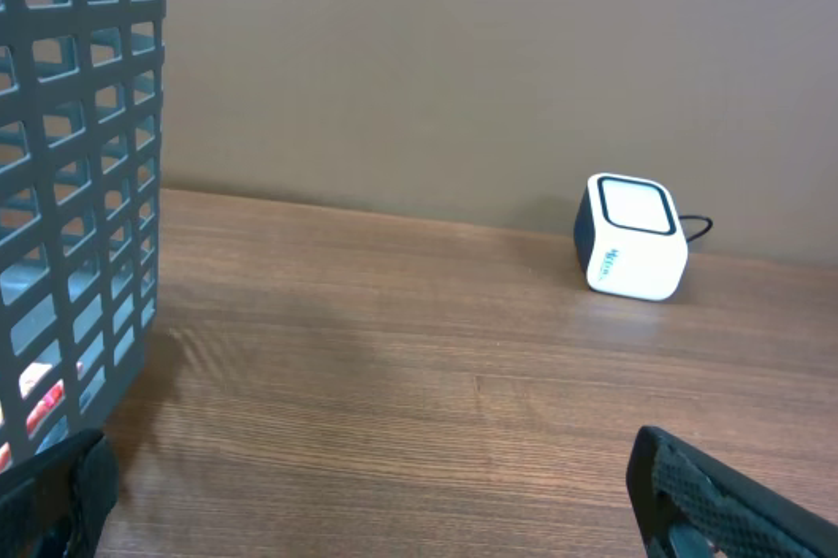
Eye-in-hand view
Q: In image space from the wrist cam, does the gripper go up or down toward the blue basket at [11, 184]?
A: Head up to aim at the blue basket.
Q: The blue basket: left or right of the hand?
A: Confirmed: left.
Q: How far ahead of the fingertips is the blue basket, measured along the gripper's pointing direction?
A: 0.084 meters or so.
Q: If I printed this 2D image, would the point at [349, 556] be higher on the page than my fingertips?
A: No.
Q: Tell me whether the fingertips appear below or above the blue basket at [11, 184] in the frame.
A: The fingertips appear below the blue basket at [11, 184] in the frame.
